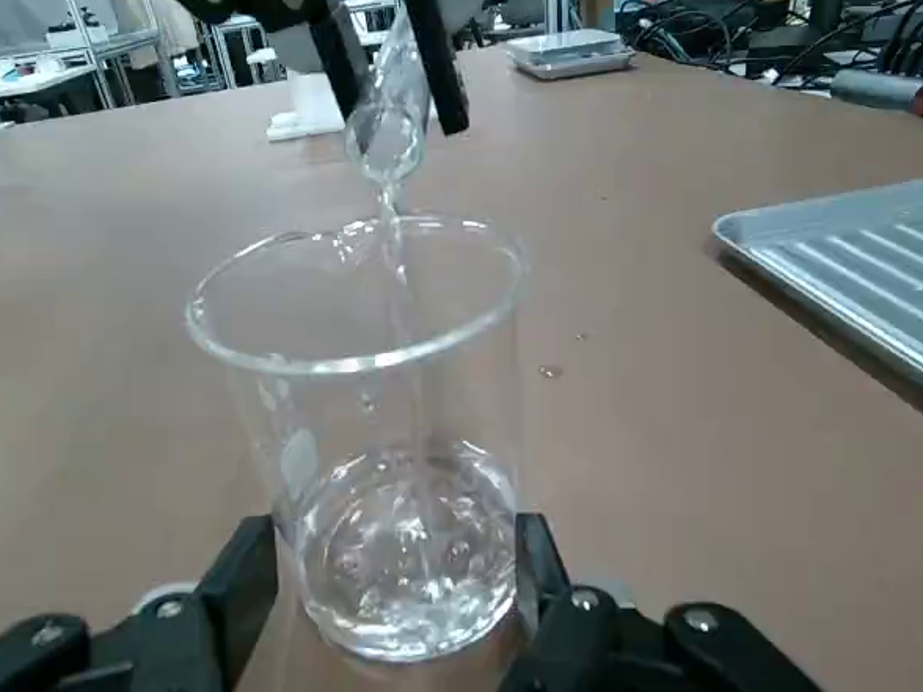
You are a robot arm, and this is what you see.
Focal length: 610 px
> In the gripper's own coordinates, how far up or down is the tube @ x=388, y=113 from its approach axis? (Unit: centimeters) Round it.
11 cm up
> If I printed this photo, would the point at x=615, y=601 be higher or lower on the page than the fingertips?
lower
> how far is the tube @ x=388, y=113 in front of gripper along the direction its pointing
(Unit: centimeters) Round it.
4 cm
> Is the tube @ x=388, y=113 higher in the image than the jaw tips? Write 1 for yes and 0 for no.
1
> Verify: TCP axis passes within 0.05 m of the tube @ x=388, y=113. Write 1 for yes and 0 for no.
0
